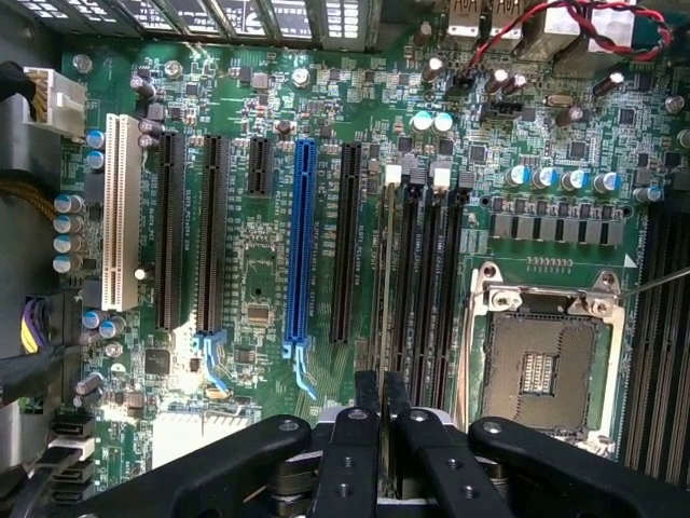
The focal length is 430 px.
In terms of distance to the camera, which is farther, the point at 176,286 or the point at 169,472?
the point at 176,286

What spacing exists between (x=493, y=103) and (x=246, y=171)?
0.113 metres

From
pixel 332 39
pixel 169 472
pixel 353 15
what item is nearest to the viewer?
pixel 169 472

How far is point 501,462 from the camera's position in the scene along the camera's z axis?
97 millimetres

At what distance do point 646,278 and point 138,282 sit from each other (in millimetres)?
237

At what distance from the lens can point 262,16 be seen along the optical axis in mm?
167

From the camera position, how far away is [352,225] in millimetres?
188

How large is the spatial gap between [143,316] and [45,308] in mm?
39

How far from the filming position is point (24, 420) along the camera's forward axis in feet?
0.638

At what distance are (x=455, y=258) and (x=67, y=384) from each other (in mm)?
185

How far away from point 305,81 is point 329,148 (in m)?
0.031

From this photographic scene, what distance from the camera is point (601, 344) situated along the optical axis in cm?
19.9

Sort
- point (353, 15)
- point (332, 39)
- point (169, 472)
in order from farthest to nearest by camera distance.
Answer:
1. point (332, 39)
2. point (353, 15)
3. point (169, 472)

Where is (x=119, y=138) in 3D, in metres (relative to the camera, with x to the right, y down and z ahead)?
(-0.095, -0.053, 0.178)

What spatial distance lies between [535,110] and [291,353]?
0.157 metres

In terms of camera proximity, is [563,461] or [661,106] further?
[661,106]

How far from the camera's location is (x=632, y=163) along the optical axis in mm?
192

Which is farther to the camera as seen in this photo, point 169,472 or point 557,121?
point 557,121

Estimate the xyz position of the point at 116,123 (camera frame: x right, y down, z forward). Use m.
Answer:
(-0.096, -0.059, 0.178)

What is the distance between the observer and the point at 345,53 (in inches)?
7.45

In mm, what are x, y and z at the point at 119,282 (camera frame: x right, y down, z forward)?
(-98, 8, 183)

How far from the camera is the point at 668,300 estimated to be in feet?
0.630

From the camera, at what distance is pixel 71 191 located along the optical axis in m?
0.194
